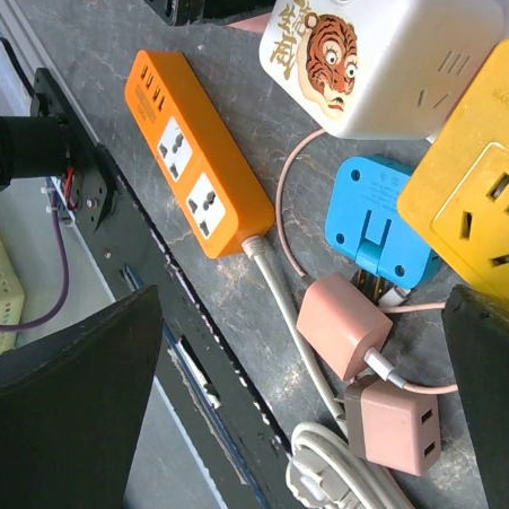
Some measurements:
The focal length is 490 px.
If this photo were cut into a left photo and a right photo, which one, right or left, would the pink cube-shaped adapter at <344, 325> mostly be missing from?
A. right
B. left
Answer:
B.
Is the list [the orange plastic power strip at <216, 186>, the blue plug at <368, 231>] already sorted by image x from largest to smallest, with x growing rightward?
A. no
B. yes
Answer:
A.
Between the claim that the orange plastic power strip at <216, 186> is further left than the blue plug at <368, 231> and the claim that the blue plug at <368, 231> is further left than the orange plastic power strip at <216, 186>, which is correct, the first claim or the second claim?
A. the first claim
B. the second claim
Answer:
A.
